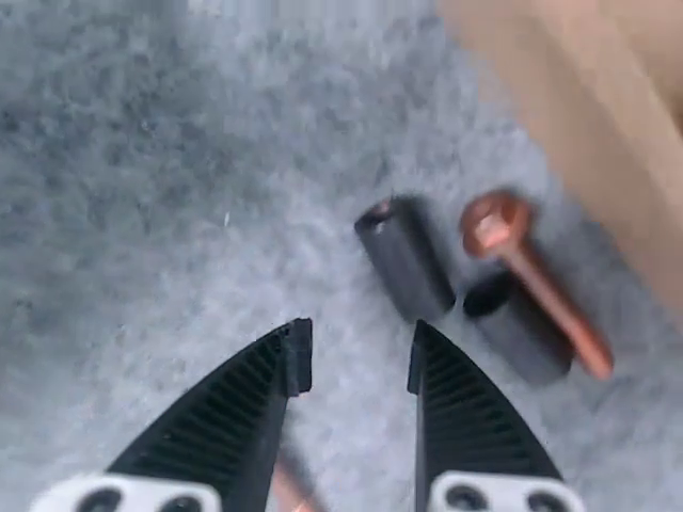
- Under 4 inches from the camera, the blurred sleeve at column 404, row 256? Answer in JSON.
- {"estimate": false}
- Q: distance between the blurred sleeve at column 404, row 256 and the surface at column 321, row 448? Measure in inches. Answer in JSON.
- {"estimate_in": 3.6}
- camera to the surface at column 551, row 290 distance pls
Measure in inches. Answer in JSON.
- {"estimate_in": 5.6}
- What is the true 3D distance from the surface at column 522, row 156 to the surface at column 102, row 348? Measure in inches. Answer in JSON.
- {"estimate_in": 5.8}
